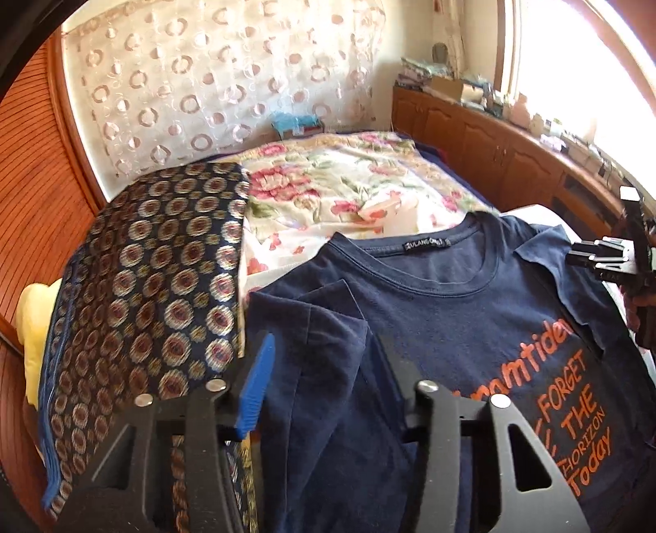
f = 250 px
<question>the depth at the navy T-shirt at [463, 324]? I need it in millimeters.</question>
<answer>185mm</answer>
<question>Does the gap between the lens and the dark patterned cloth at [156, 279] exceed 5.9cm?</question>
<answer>Yes</answer>
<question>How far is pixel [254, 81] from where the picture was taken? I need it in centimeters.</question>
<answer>127.7cm</answer>
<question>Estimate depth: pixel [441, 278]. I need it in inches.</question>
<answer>8.5in</answer>
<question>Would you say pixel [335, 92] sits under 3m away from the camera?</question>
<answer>Yes</answer>
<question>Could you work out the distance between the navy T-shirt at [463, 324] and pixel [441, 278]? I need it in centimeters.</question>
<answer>5.1cm</answer>
